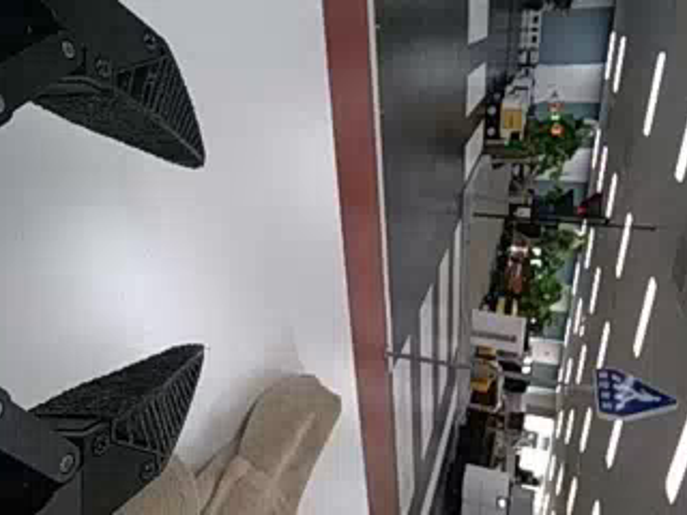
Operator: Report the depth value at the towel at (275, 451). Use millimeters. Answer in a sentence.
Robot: The towel at (275, 451) lies at roughly 372 mm from the camera.
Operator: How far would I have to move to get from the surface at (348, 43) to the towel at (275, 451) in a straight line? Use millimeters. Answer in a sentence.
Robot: The actual distance between the surface at (348, 43) and the towel at (275, 451) is close to 2616 mm.
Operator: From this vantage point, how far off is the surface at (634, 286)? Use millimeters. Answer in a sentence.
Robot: Relative to the camera, the surface at (634, 286) sits at a depth of 7100 mm.
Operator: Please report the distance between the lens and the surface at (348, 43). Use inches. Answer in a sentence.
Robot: The surface at (348, 43) sits 102.6 in from the camera.
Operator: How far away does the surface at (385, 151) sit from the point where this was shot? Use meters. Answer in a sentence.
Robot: The camera sees the surface at (385, 151) at a depth of 3.331 m.
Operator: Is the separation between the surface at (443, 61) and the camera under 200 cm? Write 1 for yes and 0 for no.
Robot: 0
